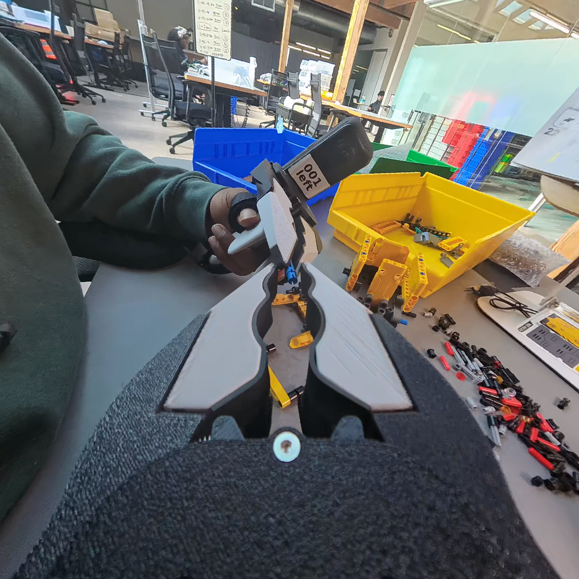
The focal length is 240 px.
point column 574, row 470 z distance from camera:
0.198m.
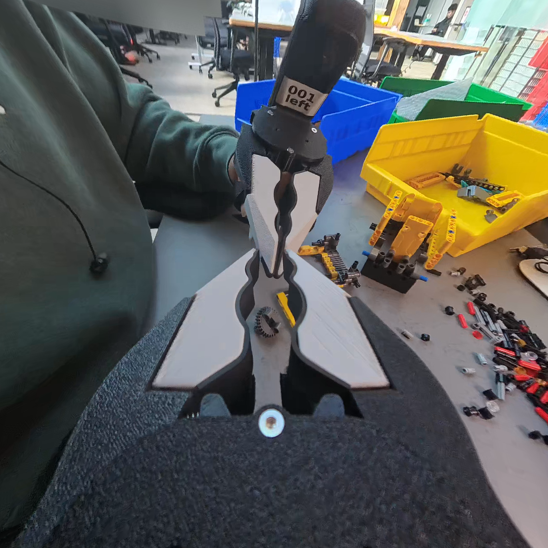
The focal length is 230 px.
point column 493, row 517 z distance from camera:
0.042m.
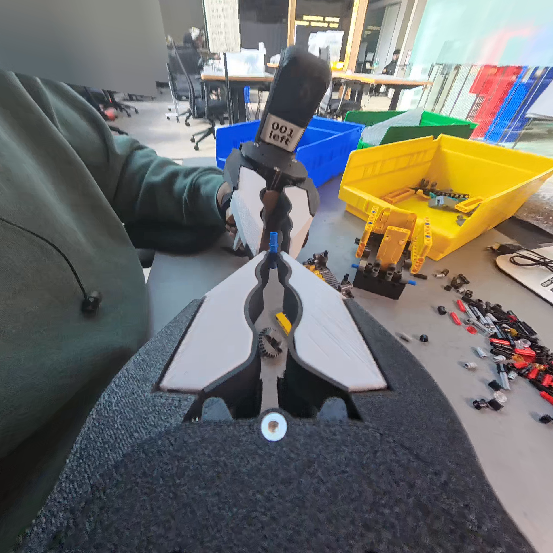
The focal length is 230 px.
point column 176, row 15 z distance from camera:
4.331m.
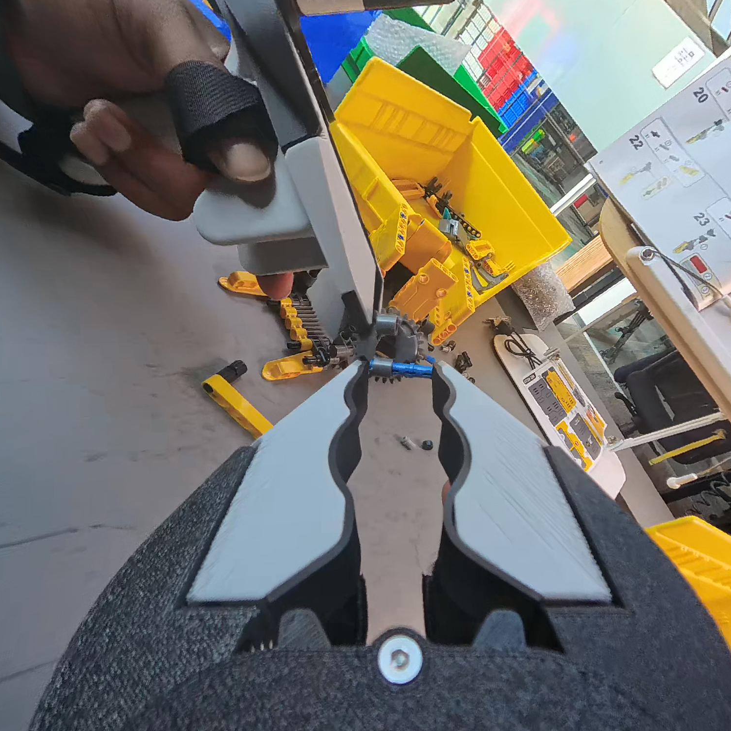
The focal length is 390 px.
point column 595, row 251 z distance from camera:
2.381m.
